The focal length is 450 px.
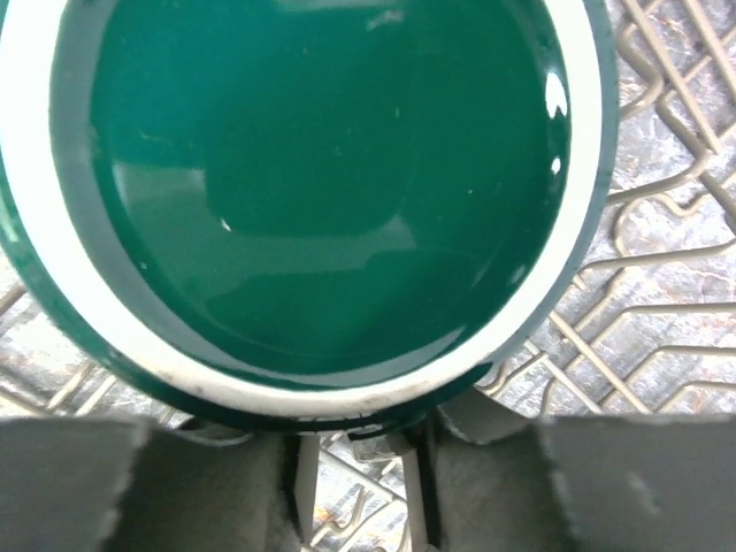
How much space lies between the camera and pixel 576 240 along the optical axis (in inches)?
2.83

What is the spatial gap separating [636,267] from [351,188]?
0.156 m

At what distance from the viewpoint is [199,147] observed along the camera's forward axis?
0.064 m

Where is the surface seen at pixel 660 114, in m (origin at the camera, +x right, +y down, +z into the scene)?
(0.107, -0.059, 0.161)

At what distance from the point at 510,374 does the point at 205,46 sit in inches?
6.45

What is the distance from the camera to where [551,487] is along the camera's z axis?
0.117ft

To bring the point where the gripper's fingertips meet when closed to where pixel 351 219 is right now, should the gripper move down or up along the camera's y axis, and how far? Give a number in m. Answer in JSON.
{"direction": "up", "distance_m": 0.030}

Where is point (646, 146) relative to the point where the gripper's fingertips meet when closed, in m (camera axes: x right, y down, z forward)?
(0.106, -0.069, 0.015)

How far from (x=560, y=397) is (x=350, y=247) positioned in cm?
15.9

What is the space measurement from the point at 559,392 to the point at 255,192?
0.563 ft

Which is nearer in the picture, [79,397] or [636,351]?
[79,397]

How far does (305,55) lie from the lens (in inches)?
2.57

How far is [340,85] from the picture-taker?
68 mm

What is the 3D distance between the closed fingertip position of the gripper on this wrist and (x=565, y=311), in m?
0.088

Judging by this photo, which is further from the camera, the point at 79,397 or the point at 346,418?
the point at 79,397

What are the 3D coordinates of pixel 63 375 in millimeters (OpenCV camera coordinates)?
(-101, 33, 149)

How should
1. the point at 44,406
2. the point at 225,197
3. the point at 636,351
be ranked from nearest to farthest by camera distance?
the point at 225,197, the point at 44,406, the point at 636,351

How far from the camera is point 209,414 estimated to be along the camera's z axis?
67 millimetres

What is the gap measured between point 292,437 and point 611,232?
0.491ft

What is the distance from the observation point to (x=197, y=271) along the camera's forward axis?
6.5 cm

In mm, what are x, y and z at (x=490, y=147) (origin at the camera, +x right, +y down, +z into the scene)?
(20, -20, 71)

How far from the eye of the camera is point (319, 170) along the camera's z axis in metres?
0.071

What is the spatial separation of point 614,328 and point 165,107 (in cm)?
18.6

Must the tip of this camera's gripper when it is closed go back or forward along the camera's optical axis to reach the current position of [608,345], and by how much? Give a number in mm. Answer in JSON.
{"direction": "forward", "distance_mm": 42}

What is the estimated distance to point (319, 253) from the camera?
0.072 meters

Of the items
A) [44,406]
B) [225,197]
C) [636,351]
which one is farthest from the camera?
[636,351]

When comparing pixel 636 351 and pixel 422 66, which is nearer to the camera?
pixel 422 66
